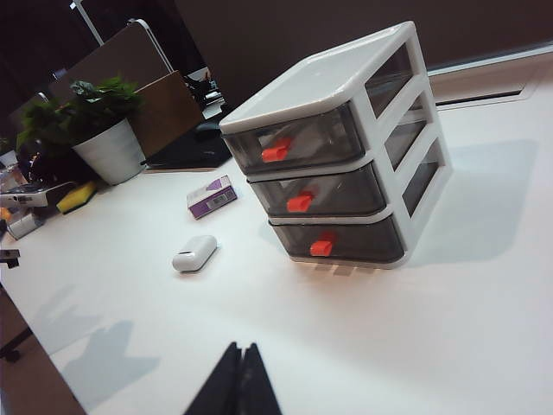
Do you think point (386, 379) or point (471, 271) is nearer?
point (386, 379)

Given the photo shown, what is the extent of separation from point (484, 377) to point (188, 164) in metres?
0.742

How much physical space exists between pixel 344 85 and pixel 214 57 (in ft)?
2.746

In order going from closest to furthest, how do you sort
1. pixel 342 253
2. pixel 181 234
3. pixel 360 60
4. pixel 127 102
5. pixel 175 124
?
1. pixel 360 60
2. pixel 342 253
3. pixel 181 234
4. pixel 127 102
5. pixel 175 124

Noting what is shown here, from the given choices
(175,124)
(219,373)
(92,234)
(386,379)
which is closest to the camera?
(219,373)

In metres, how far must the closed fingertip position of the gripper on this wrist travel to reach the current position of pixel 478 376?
0.187

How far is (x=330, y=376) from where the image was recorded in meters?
0.267

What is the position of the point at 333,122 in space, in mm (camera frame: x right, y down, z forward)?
(36, -58, 272)

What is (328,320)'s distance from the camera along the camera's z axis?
311 mm

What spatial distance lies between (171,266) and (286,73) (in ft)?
0.904

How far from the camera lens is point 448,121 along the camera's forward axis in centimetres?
52.1

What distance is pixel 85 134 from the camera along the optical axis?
106.3 centimetres

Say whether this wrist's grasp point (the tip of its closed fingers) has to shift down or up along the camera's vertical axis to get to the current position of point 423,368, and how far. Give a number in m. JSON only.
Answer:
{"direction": "down", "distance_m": 0.063}

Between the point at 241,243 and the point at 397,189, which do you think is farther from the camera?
the point at 241,243

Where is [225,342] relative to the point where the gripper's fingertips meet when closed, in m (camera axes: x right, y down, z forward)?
(-0.040, 0.081, 0.245)

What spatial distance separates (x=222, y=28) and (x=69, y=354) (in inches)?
30.46

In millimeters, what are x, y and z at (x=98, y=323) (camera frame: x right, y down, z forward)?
(-213, 137, 460)

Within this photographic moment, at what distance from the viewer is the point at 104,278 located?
553 mm

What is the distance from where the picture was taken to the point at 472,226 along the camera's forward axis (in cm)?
33.3

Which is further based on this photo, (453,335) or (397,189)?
(397,189)

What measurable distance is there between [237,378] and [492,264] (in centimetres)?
25.7

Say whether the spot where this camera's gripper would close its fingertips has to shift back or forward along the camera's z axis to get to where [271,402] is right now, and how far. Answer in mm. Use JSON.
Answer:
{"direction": "back", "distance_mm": 18}

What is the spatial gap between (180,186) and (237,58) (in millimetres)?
392

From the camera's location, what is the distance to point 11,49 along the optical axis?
354.8cm

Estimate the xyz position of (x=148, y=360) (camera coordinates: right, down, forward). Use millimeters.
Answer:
(-123, 142, 365)

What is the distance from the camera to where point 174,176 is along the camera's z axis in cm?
84.7

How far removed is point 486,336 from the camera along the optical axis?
24.3cm
